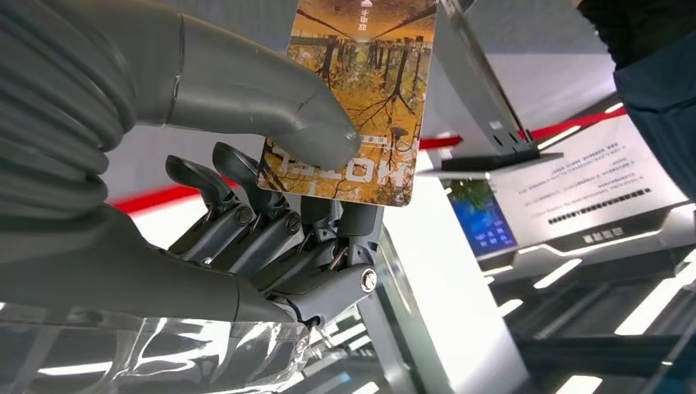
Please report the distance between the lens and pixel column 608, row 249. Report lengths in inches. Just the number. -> 221.3
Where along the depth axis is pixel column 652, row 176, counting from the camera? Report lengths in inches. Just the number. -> 196.5
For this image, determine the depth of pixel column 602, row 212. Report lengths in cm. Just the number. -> 558.8
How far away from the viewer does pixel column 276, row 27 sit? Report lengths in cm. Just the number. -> 157.4
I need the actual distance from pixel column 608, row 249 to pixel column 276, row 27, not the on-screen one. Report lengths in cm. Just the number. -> 626.8
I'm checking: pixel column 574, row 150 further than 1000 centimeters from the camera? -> no
